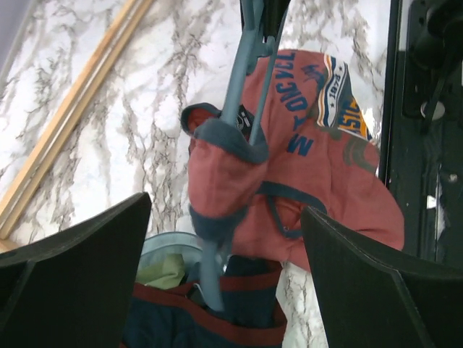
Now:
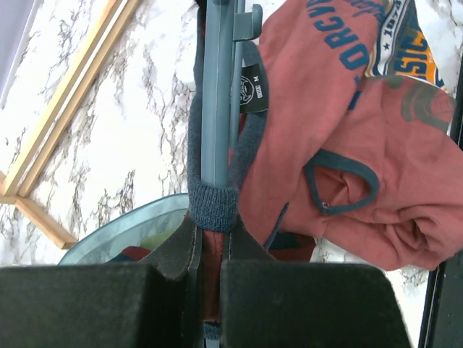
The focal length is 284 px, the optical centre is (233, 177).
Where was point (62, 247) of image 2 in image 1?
hidden
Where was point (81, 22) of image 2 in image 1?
[61, 71]
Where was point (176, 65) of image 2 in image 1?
[155, 114]
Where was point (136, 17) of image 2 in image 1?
[115, 70]
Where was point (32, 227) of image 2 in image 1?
hidden
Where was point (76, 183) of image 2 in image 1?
[59, 223]
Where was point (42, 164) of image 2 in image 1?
[24, 205]
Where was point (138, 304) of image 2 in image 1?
on the gripper
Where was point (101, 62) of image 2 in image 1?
[83, 110]
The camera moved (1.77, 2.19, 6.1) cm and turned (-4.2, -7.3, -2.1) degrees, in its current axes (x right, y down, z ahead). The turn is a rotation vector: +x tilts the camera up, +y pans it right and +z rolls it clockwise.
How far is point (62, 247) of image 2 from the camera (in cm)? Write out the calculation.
In image 1: hidden, so can't triangulate
Estimated depth ≈ 39.4 cm
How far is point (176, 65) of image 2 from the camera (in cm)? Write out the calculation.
In image 1: (155, 114)
Lens distortion: small
Corrected for the turn = (155, 114) rotated by (4.2, 7.3, 2.1) degrees = (194, 92)
Parallax in y = 92 - 65 = 27 px
Pixels from centre = 92 - 177 = -85 px
Depth = (focal length × move down - pixels from centre × move ahead) / parallax = (284 × 2.19 - (-85) × 6.1) / 27 = (621.96 - (-518.5)) / 27 = 1140.46 / 27 = 42.2 cm
